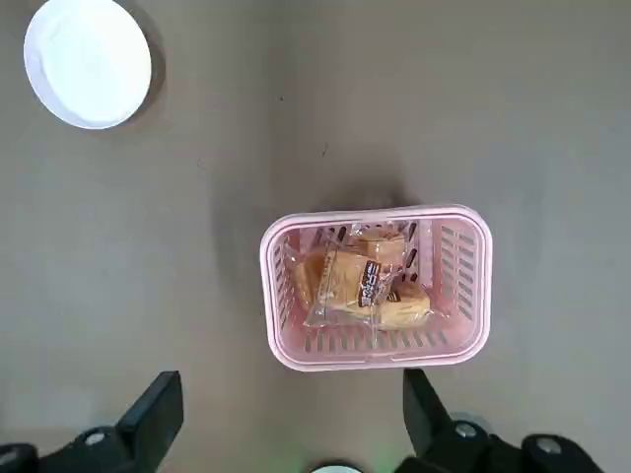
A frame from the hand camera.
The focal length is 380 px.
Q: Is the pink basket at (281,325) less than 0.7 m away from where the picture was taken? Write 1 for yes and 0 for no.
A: 1
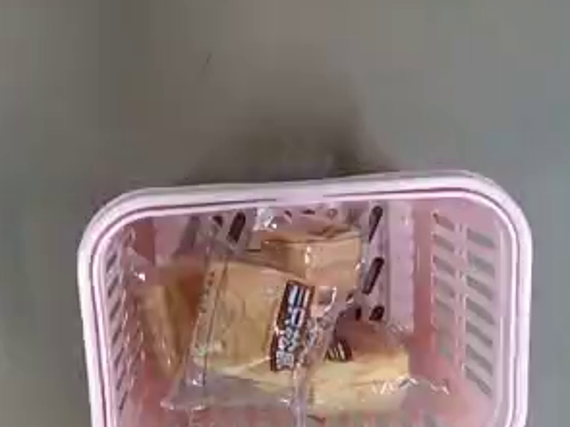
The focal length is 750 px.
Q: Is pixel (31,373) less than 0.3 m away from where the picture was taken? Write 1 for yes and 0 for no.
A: 0
